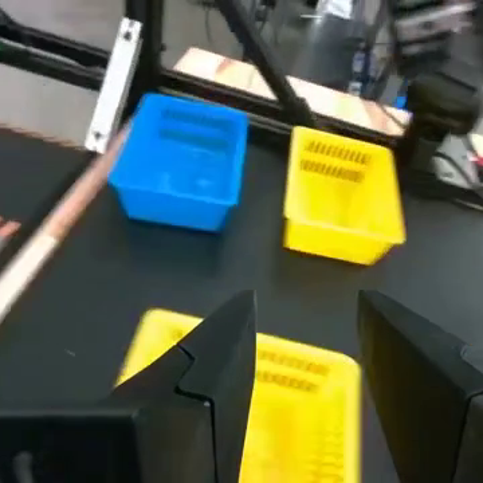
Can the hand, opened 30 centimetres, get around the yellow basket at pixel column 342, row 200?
yes
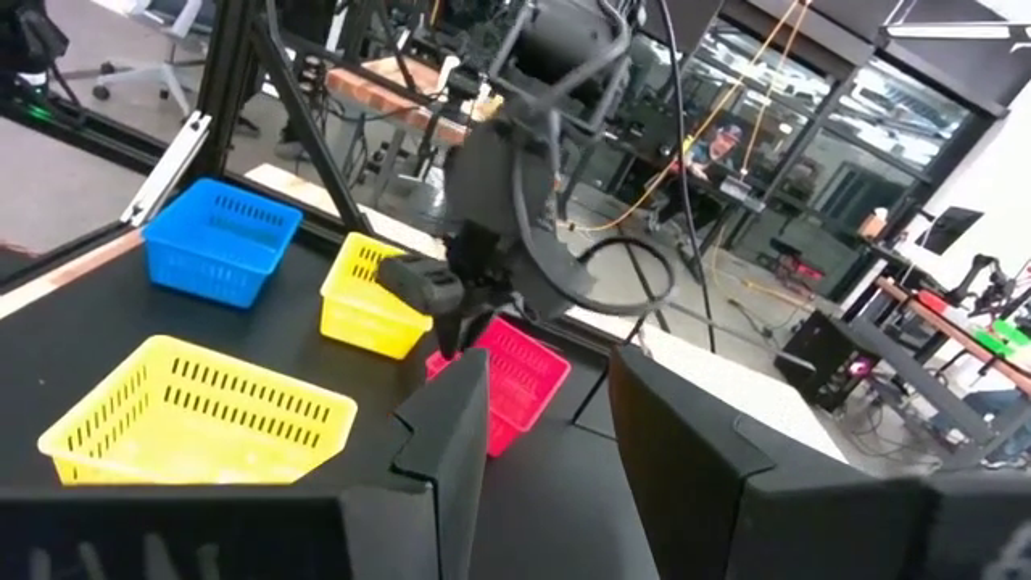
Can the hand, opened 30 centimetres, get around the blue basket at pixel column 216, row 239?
yes
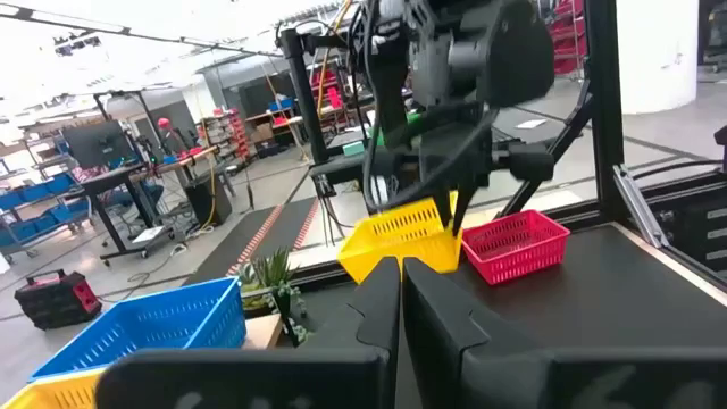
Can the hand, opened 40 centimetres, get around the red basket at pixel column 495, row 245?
yes
